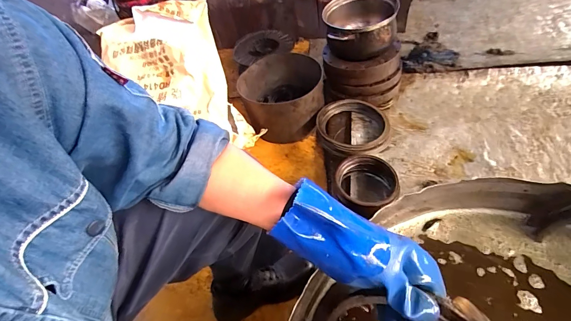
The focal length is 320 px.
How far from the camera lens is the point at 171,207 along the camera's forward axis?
0.389 metres

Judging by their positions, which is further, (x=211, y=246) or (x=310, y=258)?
(x=211, y=246)

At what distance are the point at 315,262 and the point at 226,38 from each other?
4.145 ft

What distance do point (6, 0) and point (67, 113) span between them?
79 millimetres

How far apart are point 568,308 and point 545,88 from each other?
2.770 ft

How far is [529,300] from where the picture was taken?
1.351 ft

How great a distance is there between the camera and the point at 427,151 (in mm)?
899

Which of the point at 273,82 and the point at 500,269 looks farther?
the point at 273,82

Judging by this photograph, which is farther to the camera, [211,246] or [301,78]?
[301,78]

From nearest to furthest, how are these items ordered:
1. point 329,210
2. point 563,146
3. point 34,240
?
point 34,240, point 329,210, point 563,146

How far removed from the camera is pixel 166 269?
0.437 m

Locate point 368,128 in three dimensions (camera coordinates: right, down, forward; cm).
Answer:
(24.8, -9.5, 95.6)

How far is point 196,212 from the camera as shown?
407mm

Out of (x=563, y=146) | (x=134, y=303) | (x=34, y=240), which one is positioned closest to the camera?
(x=34, y=240)

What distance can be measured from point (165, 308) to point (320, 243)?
583 mm

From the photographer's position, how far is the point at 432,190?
452 mm

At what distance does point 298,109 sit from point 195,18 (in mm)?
408

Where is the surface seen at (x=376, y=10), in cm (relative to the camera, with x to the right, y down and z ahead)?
(27.9, -45.8, 97.9)

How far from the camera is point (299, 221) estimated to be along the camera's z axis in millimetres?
340

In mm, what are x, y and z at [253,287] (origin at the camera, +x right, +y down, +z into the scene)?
(-67, 264, 667)

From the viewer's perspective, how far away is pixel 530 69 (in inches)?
39.85

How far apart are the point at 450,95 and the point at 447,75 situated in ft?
0.238

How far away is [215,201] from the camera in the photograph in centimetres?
37.1
